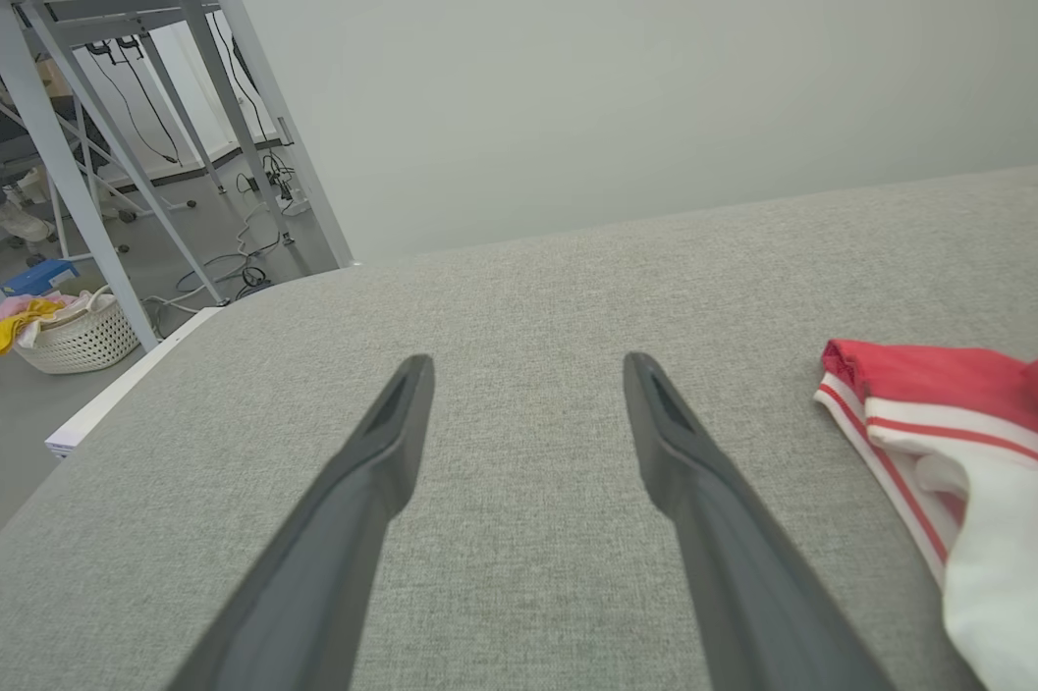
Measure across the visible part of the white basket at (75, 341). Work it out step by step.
Actual size ~ 12.8 cm
Edge pixels: (63, 322), (94, 369)
Apparent size = sqrt((94 - 63)**2 + (369 - 322)**2) = 56 px
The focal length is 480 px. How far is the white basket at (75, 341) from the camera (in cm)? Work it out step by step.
Distance = focal length * actual size / apparent size = 480 * 12.8 / 56 = 109.7 cm
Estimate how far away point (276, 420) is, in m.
0.271
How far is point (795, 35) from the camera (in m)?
0.494
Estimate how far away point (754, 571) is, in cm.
6.0
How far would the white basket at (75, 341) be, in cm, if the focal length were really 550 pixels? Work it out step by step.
Distance = focal length * actual size / apparent size = 550 * 12.8 / 56 = 125.7 cm
